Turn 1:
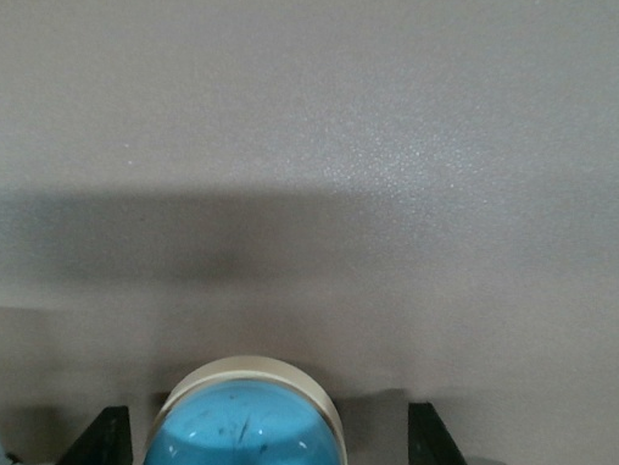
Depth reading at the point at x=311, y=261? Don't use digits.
Fifteen centimetres.
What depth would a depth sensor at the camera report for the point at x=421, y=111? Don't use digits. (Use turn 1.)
Fifteen centimetres.
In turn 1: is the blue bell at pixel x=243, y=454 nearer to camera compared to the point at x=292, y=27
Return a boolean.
True
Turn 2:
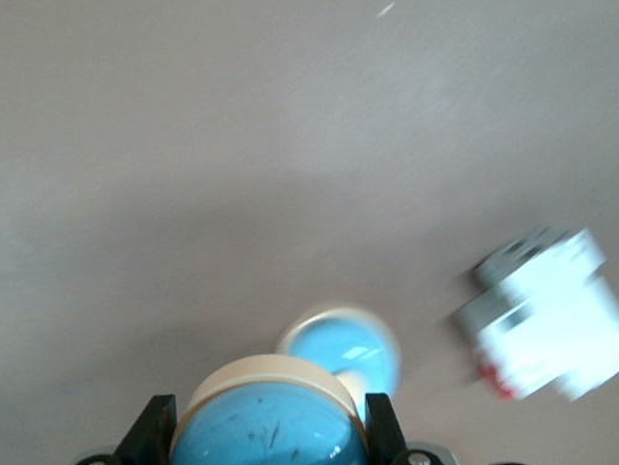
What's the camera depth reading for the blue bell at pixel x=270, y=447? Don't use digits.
Twelve centimetres.
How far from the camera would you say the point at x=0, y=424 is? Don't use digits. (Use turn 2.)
Twenty-six centimetres.
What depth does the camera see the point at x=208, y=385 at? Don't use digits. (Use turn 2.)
Fourteen centimetres.
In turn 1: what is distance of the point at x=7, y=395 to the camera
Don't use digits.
Fifteen centimetres.
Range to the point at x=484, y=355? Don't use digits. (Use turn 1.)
Fifteen centimetres.
